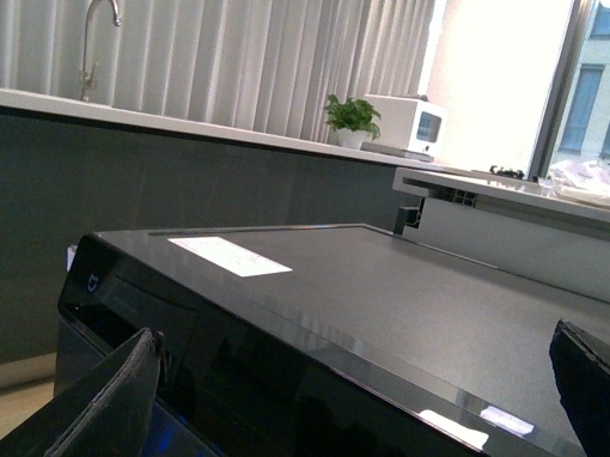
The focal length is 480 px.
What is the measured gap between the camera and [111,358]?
0.09m

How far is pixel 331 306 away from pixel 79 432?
1.223 feet

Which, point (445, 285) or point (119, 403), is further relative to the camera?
point (445, 285)

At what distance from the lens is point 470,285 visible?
0.65 m

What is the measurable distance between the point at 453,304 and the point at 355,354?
0.24 metres

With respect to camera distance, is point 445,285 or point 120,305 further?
point 445,285

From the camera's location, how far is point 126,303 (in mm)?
431

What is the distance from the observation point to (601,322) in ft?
1.98

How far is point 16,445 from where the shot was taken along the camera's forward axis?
0.221ft

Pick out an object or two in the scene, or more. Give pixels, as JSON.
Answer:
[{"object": "white appliance", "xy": [404, 126]}, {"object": "plant", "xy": [349, 119]}, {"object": "tap", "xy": [85, 60]}]

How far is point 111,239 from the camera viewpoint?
47.4 centimetres

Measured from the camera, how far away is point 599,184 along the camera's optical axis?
77.4 cm

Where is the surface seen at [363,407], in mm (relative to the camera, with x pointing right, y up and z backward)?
(34, -106, -280)

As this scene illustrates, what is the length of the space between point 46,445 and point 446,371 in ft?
1.08

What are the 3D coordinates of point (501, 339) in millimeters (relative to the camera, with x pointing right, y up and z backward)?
(188, -106, -453)

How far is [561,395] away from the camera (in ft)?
0.32

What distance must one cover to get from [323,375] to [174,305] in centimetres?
15.4

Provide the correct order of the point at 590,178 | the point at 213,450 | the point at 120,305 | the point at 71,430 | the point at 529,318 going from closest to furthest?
the point at 71,430 < the point at 213,450 < the point at 120,305 < the point at 529,318 < the point at 590,178
